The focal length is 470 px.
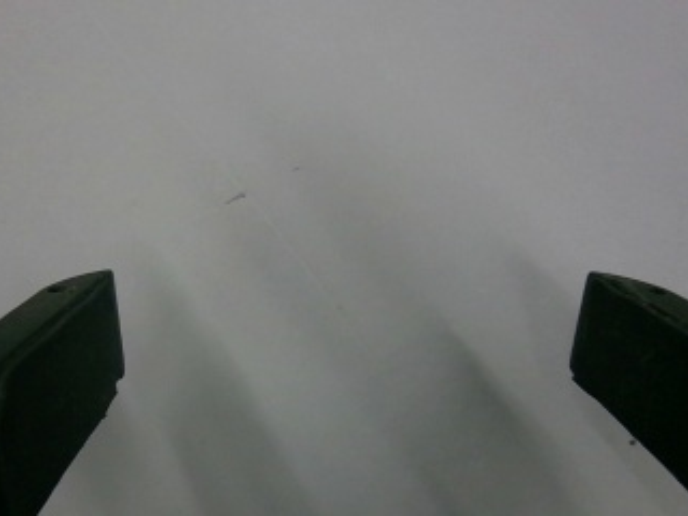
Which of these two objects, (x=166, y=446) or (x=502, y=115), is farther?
(x=502, y=115)

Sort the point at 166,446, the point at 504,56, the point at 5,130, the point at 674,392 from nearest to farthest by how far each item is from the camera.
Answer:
the point at 674,392, the point at 166,446, the point at 5,130, the point at 504,56

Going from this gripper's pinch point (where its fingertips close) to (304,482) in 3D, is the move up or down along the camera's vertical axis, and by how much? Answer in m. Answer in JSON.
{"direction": "down", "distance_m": 0.045}

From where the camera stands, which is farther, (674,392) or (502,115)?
(502,115)

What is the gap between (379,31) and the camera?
0.16 meters

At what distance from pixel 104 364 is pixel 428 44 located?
0.14 m

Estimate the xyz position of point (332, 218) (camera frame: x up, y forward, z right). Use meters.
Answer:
(0.011, 0.131, -0.004)

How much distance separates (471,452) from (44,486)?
0.09 meters

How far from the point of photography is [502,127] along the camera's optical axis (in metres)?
0.15

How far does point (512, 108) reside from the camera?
15.1cm

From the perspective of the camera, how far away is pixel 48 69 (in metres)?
0.14

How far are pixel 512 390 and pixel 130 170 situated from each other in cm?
11.9

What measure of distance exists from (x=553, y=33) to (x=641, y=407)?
135 mm

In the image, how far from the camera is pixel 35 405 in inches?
2.32

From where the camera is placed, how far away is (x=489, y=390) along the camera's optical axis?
118 mm

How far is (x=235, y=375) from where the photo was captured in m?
0.11

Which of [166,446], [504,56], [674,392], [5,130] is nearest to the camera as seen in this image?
[674,392]

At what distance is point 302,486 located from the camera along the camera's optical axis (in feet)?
0.34

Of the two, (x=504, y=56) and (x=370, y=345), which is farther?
(x=504, y=56)

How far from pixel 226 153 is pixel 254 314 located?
0.163 feet

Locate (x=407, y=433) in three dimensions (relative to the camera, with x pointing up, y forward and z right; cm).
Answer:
(-4.1, 11.2, 1.5)

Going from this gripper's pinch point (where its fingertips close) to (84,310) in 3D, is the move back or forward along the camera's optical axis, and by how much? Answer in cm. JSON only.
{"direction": "back", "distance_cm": 4.1}

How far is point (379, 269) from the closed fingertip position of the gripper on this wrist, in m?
0.02

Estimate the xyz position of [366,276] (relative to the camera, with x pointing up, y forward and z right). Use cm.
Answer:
(-0.5, 12.6, 0.6)

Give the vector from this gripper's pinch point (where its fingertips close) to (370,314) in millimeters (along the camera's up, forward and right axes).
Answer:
(-8, 9, 7)

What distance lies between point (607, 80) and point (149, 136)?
14.8 centimetres

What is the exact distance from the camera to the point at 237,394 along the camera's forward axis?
11.1 cm
